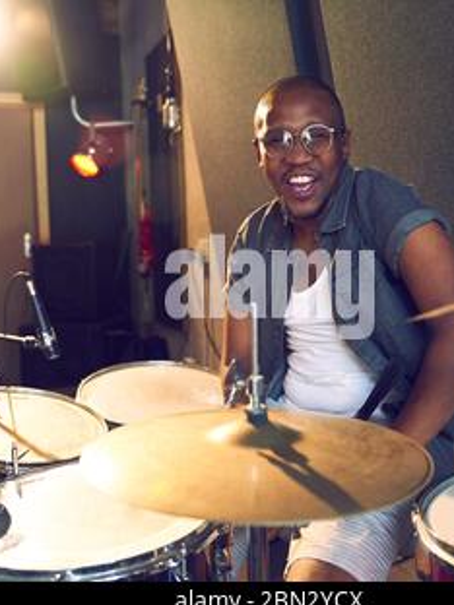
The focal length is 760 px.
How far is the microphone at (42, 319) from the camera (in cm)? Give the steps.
Edge pixels: (33, 279), (48, 358)
Actual size parallel to the image plane: about 21.0 cm
Apparent size = sqrt((48 - 33)^2 + (358 - 279)^2) = 80 px
Distance = focal length * actual size / apparent size = 760 * 21.0 / 80 = 199.5 cm
